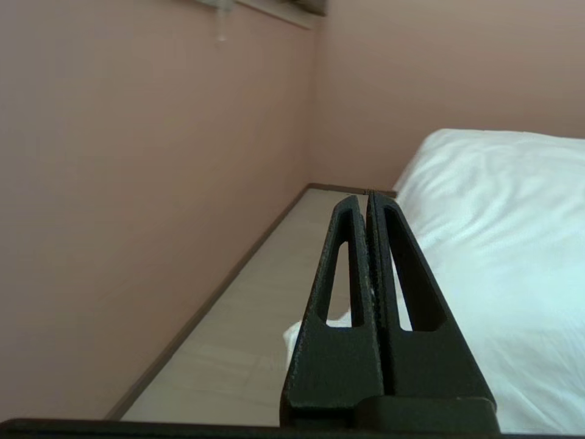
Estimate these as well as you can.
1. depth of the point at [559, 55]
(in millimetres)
Roughly 2267 millimetres.
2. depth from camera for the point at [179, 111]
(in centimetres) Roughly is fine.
Roughly 116 centimetres.
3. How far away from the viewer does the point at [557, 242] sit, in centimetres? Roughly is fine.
Roughly 65 centimetres.
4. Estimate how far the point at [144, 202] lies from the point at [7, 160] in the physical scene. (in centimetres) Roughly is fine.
Roughly 38 centimetres.
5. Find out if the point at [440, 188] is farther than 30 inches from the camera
Yes.
